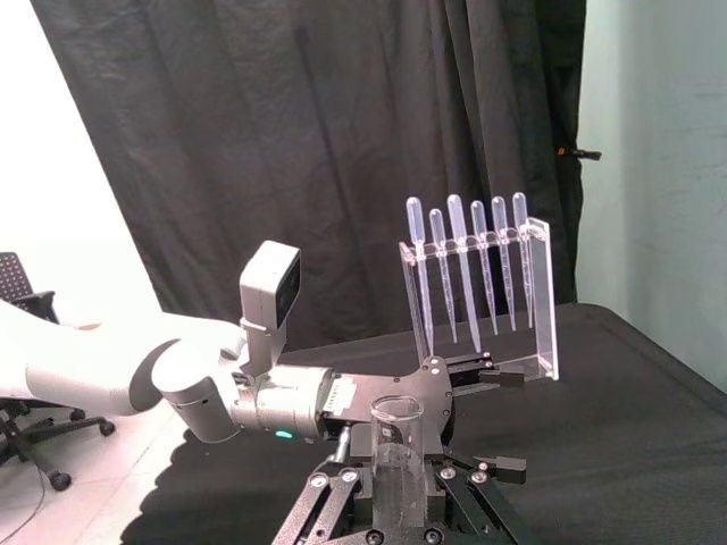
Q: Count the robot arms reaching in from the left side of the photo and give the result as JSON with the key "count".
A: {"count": 1}
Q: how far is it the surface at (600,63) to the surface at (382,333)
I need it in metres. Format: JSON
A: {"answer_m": 0.90}
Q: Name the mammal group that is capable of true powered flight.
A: bats
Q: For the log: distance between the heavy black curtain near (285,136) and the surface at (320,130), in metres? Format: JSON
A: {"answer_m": 0.10}
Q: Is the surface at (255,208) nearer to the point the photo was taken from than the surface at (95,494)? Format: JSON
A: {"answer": true}
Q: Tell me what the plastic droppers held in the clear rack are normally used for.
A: transferring small amounts of liquid
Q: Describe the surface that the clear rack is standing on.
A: a table covered in black cloth
